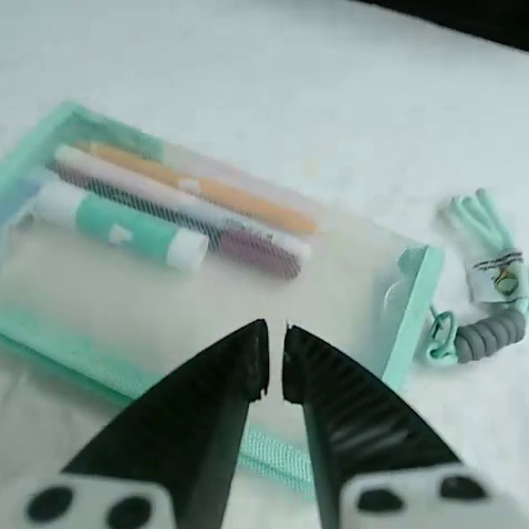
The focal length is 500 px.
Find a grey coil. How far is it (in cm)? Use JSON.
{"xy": [479, 340], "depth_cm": 22.6}
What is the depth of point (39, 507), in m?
0.072
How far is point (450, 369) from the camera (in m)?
0.232
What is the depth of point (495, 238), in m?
0.279
